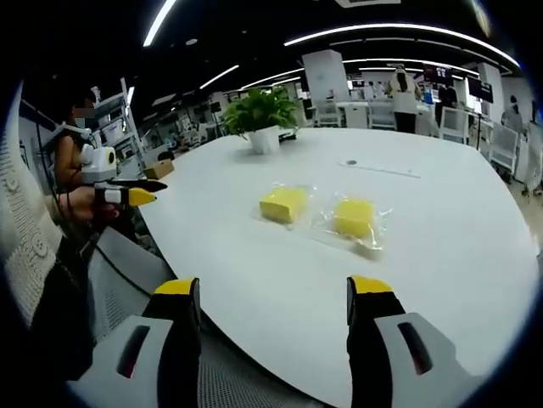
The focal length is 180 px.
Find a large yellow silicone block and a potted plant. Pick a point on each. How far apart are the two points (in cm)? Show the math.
Large yellow silicone block: pixel (285, 203), depth ≈ 38.0 cm
Potted plant: pixel (255, 116), depth ≈ 74.3 cm
Offset across the image ≈ 39.7 cm
Depth offset = 74.3 - 38.0 = 36.3 cm
Distance = sqrt(offset across the image^2 + depth offset^2) = sqrt(39.7^2 + 36.3^2) = 53.8 cm
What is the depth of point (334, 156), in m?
0.658
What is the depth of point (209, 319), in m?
0.226
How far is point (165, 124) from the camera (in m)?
4.968
